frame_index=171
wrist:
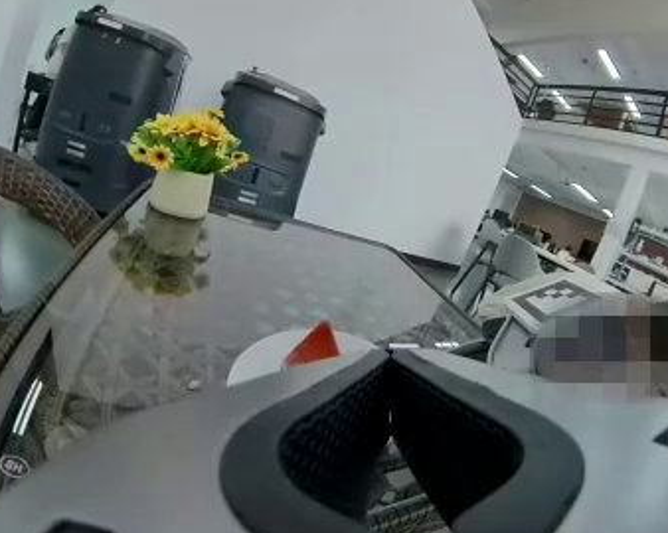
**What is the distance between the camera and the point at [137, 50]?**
97 centimetres

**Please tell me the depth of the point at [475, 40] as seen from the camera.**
203 centimetres

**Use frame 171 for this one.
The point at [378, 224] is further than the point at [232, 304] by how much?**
236 centimetres

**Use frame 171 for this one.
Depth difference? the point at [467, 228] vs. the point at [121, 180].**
190 centimetres

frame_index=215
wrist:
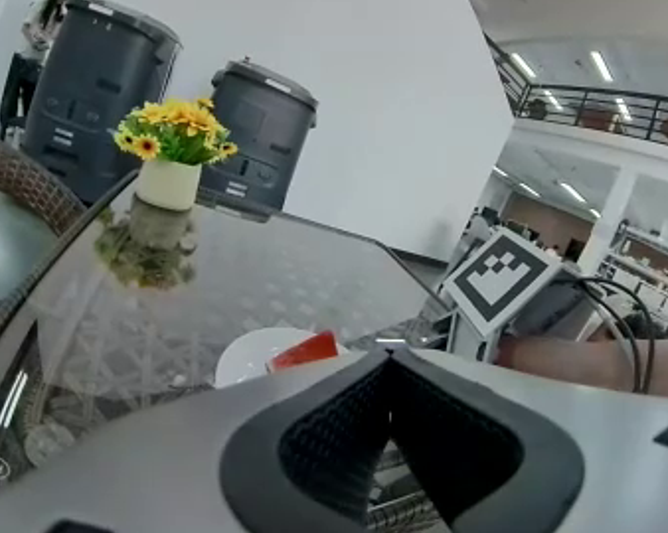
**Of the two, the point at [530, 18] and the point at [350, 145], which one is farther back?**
the point at [530, 18]

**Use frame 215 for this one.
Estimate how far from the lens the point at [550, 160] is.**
427 centimetres

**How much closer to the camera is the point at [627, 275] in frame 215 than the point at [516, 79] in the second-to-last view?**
127 centimetres

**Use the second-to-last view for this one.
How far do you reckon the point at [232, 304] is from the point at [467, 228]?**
326 centimetres

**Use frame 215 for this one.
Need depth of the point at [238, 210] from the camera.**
59 centimetres

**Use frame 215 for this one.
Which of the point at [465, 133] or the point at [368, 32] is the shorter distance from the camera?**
the point at [368, 32]

